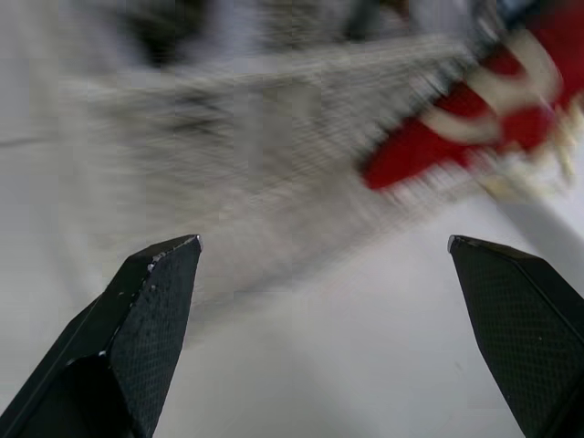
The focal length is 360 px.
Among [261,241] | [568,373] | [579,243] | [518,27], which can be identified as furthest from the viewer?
[579,243]

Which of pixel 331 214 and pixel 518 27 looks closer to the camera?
pixel 518 27

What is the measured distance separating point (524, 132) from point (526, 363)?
0.179 metres

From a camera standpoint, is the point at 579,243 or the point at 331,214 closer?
the point at 331,214

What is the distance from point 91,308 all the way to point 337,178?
25.8 centimetres

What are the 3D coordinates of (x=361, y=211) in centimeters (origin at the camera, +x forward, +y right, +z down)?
(29.6, 5.7, -0.8)

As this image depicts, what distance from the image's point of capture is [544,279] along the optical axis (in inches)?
2.69

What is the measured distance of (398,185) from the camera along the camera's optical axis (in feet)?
0.833

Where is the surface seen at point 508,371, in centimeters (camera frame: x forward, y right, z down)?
(7.4, 4.5, 3.2)

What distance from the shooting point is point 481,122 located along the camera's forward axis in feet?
0.672

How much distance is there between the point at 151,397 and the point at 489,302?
7.6 cm

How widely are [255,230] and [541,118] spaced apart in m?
0.187

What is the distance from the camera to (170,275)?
0.256ft

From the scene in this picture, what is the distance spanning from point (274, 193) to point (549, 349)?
225 millimetres

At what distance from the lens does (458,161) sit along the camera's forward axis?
0.228 m

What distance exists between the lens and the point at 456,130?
0.212 meters

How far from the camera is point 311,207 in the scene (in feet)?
0.926

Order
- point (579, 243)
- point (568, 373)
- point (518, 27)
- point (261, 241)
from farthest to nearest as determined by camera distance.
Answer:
1. point (579, 243)
2. point (261, 241)
3. point (518, 27)
4. point (568, 373)

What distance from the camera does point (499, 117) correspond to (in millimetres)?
200

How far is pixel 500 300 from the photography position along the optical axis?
0.078 metres

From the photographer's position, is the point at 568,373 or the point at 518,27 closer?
the point at 568,373

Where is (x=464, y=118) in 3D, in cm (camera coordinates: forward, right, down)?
(20.7, 10.0, -6.0)

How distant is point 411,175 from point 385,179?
1.8 cm
